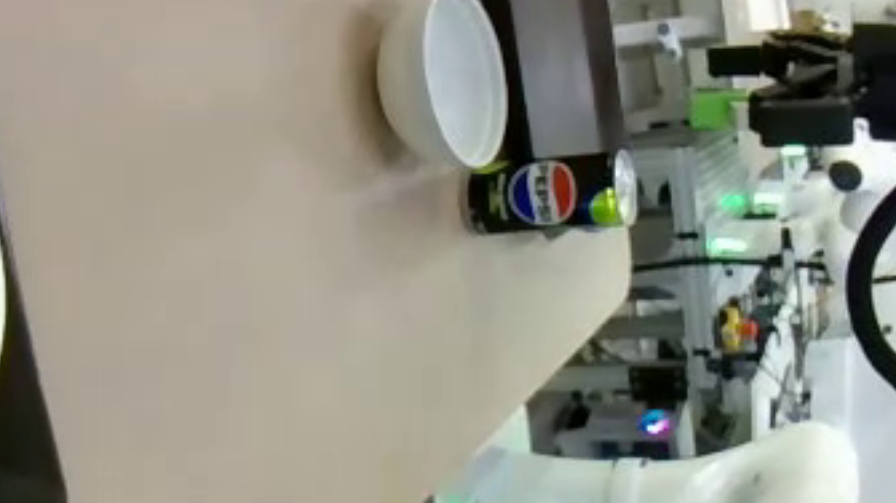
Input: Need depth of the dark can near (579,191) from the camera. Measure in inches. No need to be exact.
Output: It's 26in away.
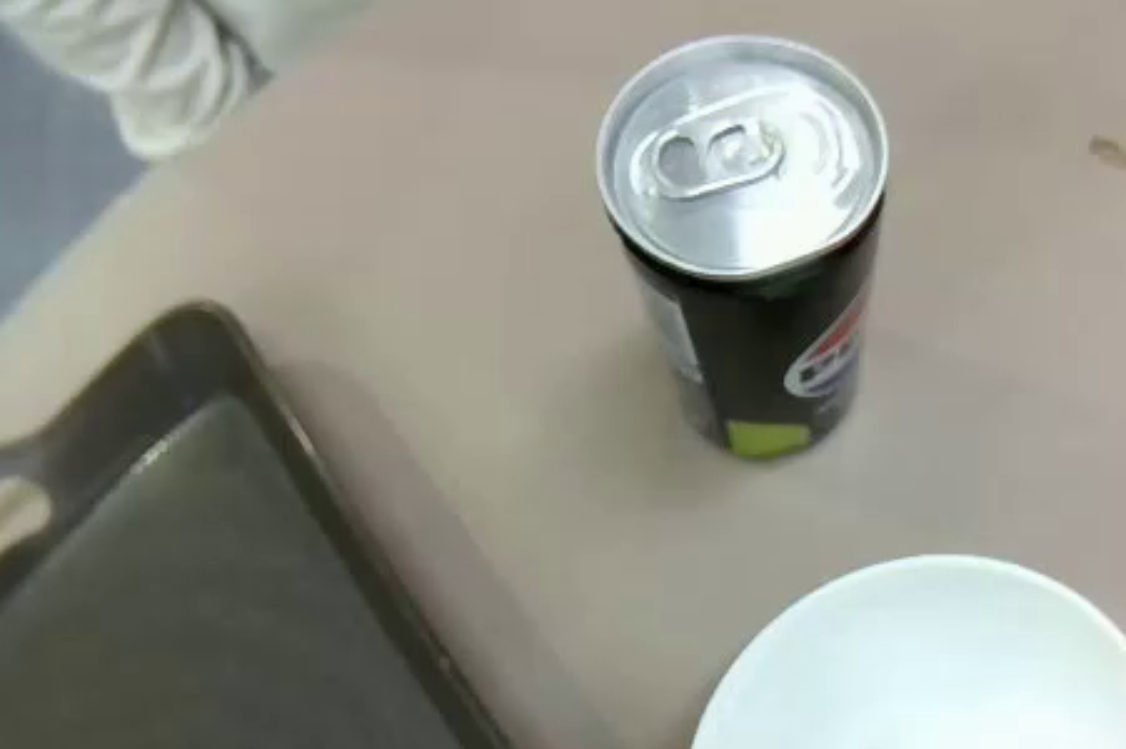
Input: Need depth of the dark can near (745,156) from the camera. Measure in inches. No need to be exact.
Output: It's 6in away.
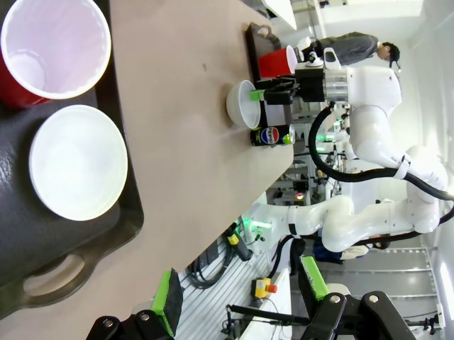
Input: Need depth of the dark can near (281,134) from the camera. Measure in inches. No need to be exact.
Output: It's 26in away.
